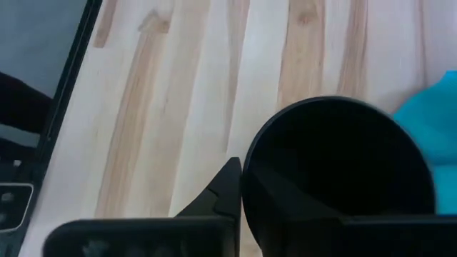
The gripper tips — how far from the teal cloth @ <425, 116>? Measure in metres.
0.202
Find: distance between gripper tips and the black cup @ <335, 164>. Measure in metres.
0.056
